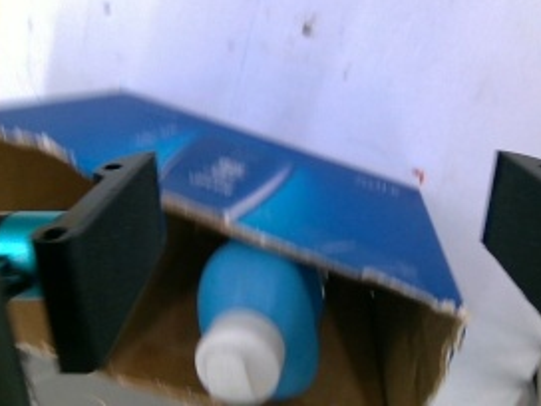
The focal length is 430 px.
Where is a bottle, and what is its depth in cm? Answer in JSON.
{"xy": [261, 291], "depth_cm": 17.3}
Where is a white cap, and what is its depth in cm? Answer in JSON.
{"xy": [241, 345], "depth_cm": 15.5}
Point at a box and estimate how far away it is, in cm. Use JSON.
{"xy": [8, 158], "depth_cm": 23.8}
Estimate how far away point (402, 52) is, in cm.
30.3
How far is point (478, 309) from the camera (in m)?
0.34
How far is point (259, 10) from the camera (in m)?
0.31
